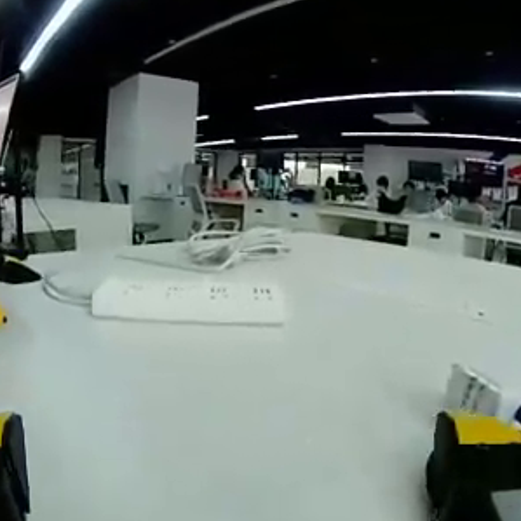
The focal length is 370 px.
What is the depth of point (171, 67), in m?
4.530
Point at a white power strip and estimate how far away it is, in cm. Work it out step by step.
Position in the image: (180, 302)
Edge pixels: (93, 298), (285, 305)
Apparent size = sqrt((285 - 93)^2 + (305 - 298)^2) = 192 px
Real size ≈ 20.0 cm
Distance from the camera = focal length * real size / apparent size = 370 * 20.0 / 192 = 38.5 cm
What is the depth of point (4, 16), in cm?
260.5
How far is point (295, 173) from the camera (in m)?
5.416
